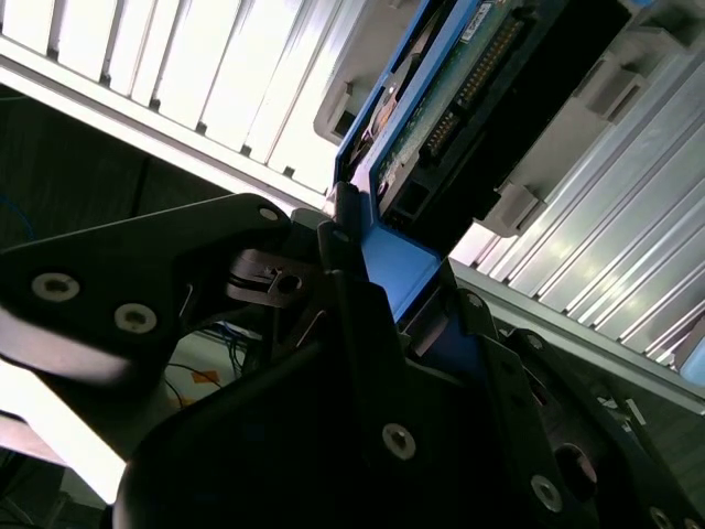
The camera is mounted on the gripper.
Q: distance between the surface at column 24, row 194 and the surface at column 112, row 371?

155.4 cm

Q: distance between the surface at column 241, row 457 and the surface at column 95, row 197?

145.2 cm

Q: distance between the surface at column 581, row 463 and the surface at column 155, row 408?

8.8 cm

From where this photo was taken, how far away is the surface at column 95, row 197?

It's about 128.6 cm away.

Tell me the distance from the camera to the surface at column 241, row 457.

The surface at column 241, row 457 sits about 6.1 cm away.

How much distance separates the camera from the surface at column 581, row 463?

9.4 cm or so.

